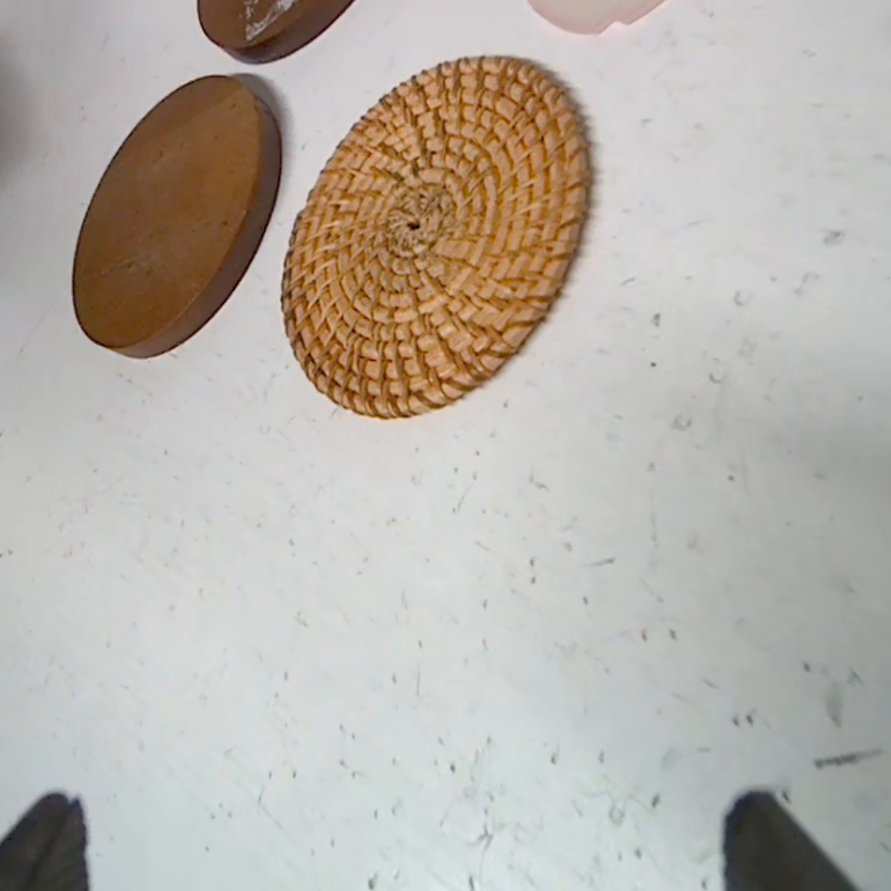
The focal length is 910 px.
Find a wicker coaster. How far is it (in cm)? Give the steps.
Position in the image: (449, 203)
Opposite edges: (340, 403), (536, 67)
Size in the image = √((536 - 340)² + (403 - 67)²) = 389 px
Actual size ≈ 10.6 cm
Depth = focal length × actual size / size in the image = 910 × 10.6 / 389 = 24.8 cm
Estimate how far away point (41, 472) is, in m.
0.360
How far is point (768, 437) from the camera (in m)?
0.188
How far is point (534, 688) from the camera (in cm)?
20.0
